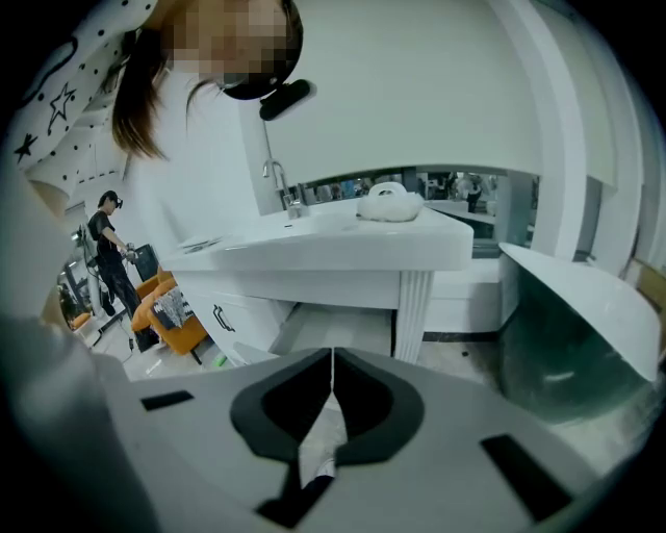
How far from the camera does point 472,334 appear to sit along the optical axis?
716 millimetres

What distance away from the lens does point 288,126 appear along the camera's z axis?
0.678 metres

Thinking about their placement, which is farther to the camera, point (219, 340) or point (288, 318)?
point (219, 340)

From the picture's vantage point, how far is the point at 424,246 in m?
0.153

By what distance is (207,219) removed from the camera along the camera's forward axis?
94.5 centimetres

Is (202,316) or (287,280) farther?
(202,316)

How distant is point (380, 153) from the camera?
64.0 cm

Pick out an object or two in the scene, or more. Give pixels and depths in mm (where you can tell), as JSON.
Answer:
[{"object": "faucet", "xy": [295, 209], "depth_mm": 651}, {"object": "dark-sided bathtub", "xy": [584, 334]}, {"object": "sink vanity", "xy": [342, 255], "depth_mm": 189}, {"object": "orange chair", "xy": [183, 338]}, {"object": "standing person", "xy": [110, 251]}]

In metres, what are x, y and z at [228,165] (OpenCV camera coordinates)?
(-0.613, -0.584, 0.700)

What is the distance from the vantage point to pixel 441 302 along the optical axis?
0.704m

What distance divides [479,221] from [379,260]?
1563mm

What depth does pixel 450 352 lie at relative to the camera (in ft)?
2.417

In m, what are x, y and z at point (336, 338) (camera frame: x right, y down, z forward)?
(0.002, 0.183, 0.380)

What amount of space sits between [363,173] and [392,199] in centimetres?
53.0

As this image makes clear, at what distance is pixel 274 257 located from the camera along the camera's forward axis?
0.226 m

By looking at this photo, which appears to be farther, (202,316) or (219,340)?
(219,340)

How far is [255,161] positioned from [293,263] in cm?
85.4

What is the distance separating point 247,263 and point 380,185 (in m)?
0.356
